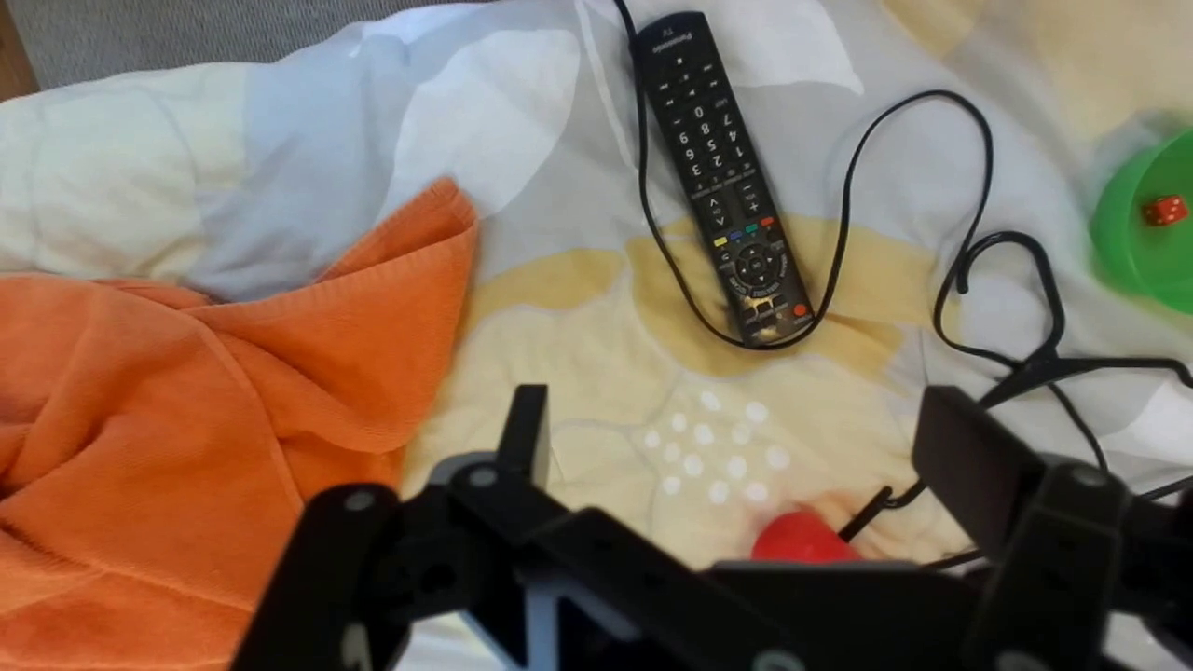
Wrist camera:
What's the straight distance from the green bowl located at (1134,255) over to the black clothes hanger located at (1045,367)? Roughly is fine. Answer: The distance is about 9 cm.
